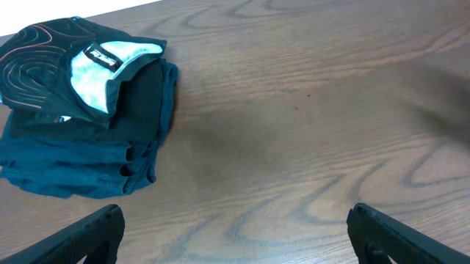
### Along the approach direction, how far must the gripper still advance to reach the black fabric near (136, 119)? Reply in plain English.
Estimated 10.9 in.

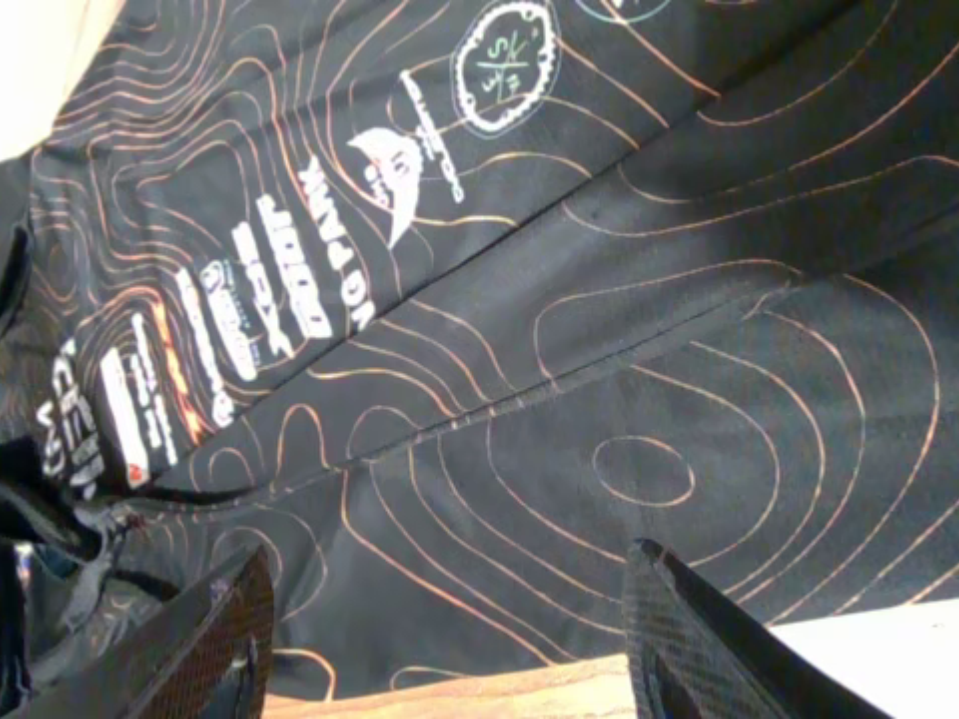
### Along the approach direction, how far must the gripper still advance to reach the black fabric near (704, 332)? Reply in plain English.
Estimated 3.4 in.

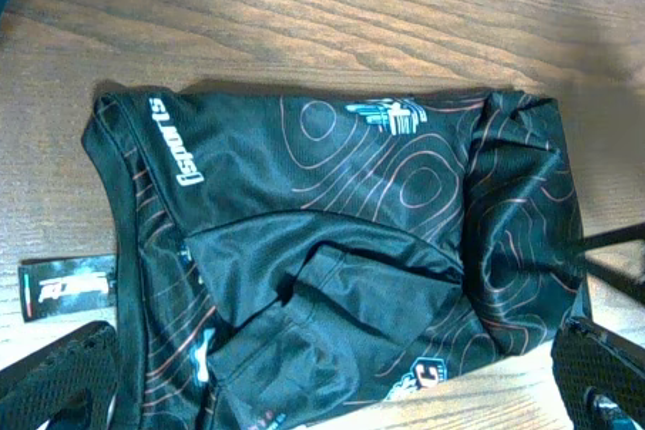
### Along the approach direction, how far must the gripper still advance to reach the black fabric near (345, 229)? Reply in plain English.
Estimated 7.9 in.

